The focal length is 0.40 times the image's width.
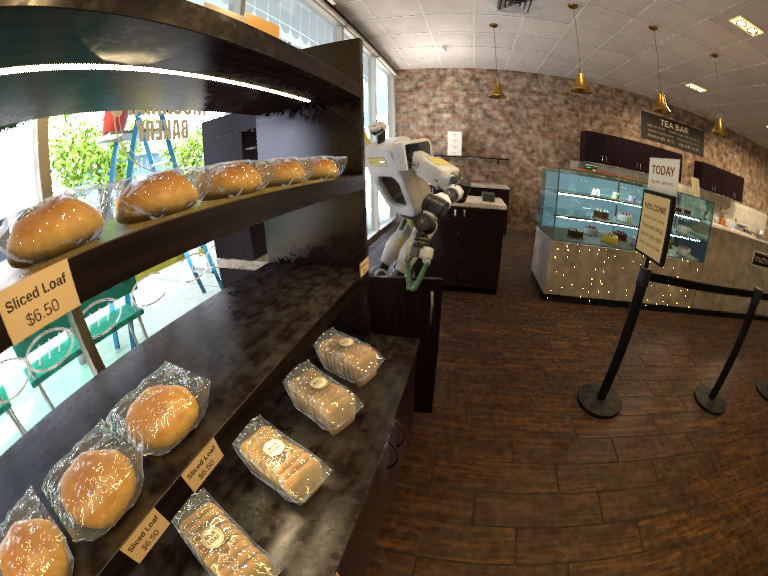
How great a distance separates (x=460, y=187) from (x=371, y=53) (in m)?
4.137

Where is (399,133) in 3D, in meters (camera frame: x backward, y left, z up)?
(-5.656, -0.309, 3.079)

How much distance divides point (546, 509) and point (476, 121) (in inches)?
236.23

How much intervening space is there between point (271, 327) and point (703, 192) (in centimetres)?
842.1

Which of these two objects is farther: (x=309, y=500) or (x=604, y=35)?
(x=604, y=35)

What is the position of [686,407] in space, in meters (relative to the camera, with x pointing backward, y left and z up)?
(-1.261, -2.039, -0.806)

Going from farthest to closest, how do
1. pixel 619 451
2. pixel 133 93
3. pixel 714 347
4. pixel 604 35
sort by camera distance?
pixel 604 35 → pixel 714 347 → pixel 619 451 → pixel 133 93

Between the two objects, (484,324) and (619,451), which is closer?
(619,451)

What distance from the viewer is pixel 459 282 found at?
3000 mm

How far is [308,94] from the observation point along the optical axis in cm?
77.5

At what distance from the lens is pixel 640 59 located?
8.102 feet

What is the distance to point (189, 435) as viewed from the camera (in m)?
0.402

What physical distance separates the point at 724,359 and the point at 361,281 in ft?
10.914

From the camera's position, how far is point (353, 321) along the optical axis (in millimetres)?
1225

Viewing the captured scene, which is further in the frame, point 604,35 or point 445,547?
point 604,35

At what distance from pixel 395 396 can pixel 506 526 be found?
0.797 metres

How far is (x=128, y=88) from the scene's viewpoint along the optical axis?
1.211ft

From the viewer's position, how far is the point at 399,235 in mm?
2115

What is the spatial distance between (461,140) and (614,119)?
329.8 centimetres

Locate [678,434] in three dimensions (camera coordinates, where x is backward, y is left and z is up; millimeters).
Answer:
(-1104, -1766, -879)

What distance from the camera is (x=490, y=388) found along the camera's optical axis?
5.788 ft

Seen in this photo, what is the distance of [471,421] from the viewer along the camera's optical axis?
1.529 meters

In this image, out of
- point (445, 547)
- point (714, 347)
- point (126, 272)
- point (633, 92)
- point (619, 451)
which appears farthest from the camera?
point (633, 92)
